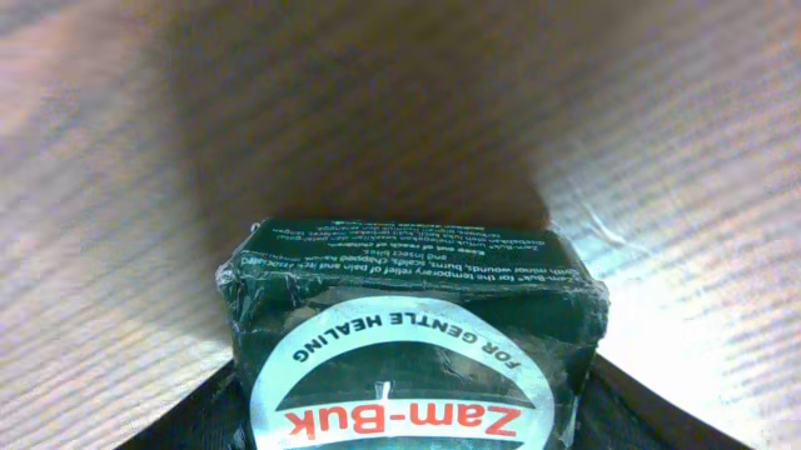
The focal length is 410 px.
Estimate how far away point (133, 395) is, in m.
0.109
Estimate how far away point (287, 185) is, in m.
0.087
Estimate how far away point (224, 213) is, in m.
0.089
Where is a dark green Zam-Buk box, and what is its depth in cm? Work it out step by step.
Location: (418, 330)
Opposite edges: (233, 333), (603, 333)
Span in pixels = 603 − 233 = 370 px
Physical span ≈ 6.1 cm
Depth = focal length × physical span / span in pixels = 410 × 6.1 / 370 = 6.8 cm
